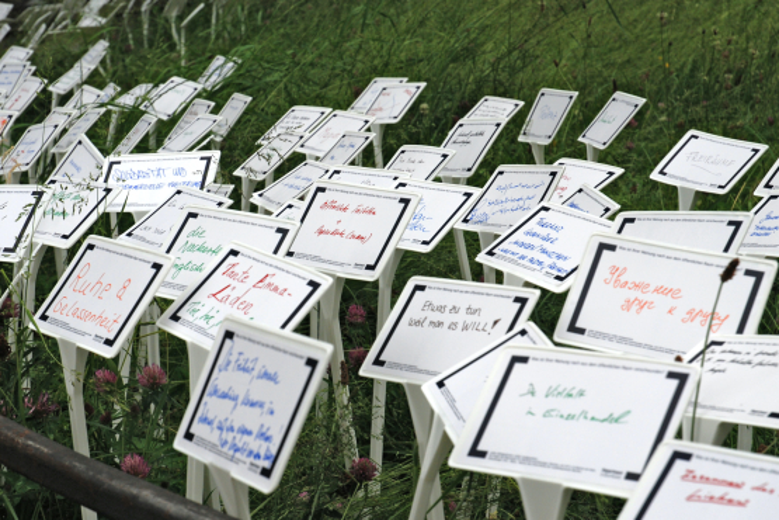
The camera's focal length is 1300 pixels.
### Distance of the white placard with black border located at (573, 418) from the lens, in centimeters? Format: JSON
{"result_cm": 109.9}

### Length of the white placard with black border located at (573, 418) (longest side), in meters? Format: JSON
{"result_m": 0.195}

